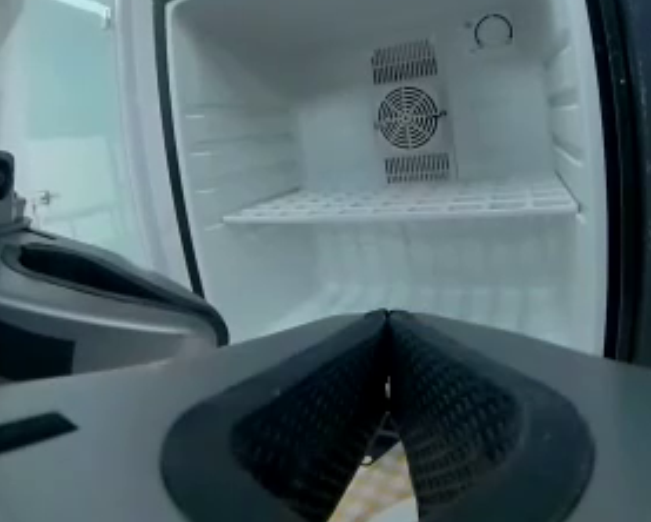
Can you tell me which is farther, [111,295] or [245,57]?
[245,57]

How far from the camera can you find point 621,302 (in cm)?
16.2

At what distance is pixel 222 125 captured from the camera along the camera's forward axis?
380 millimetres

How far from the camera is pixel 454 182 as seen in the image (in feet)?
1.368

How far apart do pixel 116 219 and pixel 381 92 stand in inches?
58.25

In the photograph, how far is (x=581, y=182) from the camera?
0.643ft

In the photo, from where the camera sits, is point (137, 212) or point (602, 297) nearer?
point (602, 297)

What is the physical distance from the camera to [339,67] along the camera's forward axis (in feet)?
1.422

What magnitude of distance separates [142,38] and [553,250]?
1708mm

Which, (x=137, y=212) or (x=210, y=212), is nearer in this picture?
(x=210, y=212)

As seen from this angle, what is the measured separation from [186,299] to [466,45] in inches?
15.75

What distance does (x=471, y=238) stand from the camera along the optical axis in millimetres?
437

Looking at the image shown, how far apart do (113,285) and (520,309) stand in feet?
1.347

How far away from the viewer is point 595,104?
0.158 metres

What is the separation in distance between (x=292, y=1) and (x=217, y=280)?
309mm

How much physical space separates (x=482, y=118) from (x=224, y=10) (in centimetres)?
31.9

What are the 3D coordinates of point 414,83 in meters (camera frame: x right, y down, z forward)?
(0.108, -0.218, 0.392)

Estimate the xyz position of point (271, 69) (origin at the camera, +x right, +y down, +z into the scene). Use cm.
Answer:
(-8.2, -25.1, 43.4)

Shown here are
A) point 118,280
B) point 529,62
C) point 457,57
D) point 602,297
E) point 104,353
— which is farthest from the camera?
point 457,57

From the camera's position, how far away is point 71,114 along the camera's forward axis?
127.4 cm

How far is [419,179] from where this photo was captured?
1.440 ft

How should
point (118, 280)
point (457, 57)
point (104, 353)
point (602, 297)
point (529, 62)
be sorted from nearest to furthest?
point (104, 353), point (118, 280), point (602, 297), point (529, 62), point (457, 57)

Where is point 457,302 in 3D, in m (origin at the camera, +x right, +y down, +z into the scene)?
(0.168, 0.060, 0.457)
